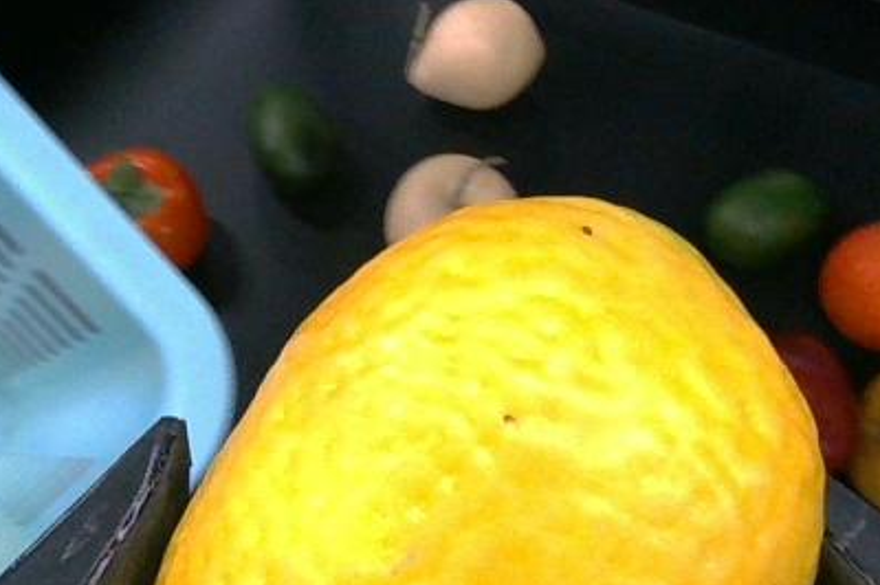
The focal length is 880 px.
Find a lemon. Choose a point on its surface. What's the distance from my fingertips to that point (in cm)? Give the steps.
Where the fingertips would meet: pixel (440, 449), depth ≈ 10.0 cm
Lemon: pixel (500, 528), depth ≈ 6.4 cm
Ahead = object depth − fingertip depth = 6.4 − 10.0 = -3.6 cm
Right of the fingertips ≈ 0.2 cm
Down from the fingertips ≈ -0.2 cm
Straight-line distance = √(ahead² + right² + down²) = √((-3.6)² + 0.2² + (-0.2)²) = 3.6 cm
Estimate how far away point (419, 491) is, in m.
0.065
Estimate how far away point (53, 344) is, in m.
0.289
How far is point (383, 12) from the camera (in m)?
0.739
